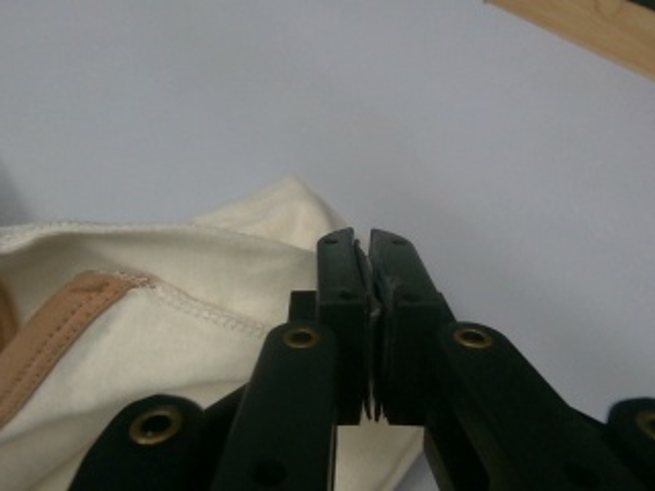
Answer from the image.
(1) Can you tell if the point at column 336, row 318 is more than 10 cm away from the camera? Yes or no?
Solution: no
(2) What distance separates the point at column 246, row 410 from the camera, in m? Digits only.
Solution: 0.057
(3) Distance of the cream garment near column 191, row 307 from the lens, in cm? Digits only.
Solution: 14.2
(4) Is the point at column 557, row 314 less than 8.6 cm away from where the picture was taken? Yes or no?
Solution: no
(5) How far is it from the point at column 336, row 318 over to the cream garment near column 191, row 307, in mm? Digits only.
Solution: 77
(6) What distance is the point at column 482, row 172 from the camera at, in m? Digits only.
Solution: 0.195
